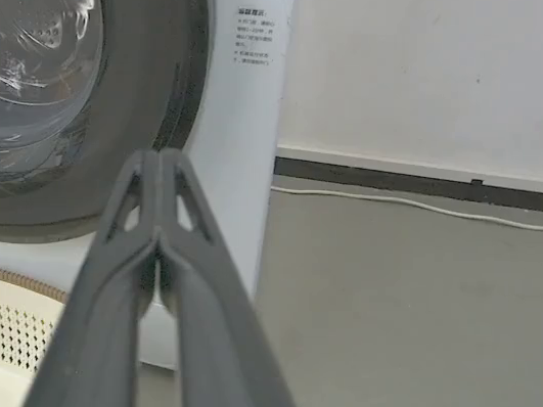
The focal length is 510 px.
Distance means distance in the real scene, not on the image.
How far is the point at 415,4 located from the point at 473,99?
20.7 centimetres

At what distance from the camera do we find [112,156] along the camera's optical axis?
1.400ft

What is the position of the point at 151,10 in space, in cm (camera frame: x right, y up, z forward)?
(-8.8, 14.6, 35.8)

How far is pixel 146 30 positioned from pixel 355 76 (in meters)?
0.660

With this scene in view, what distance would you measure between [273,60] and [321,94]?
1.969ft

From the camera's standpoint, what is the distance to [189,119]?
39.2 centimetres

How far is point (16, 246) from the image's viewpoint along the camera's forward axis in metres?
0.560

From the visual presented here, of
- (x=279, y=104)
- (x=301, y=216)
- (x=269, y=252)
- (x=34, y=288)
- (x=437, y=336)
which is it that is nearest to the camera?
(x=279, y=104)

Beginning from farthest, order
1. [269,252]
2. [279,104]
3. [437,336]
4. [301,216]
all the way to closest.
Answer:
[301,216]
[269,252]
[437,336]
[279,104]

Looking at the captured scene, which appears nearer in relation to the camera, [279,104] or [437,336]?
[279,104]

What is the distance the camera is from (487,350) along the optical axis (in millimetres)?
813

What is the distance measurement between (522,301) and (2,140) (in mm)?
810

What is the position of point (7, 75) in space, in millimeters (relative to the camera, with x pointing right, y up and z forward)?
(-271, 131, 467)

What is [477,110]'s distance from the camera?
0.994 metres

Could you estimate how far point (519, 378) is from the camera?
0.780 m

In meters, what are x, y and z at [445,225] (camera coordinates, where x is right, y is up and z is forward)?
(0.313, -0.036, 1.042)

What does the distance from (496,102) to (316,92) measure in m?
0.307

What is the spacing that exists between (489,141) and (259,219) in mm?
675

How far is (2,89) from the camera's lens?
47.7 centimetres

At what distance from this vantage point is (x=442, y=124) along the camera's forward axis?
101.0cm

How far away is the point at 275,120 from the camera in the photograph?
0.442 meters

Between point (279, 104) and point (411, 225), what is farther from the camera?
point (411, 225)

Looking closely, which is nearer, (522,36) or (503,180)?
(522,36)
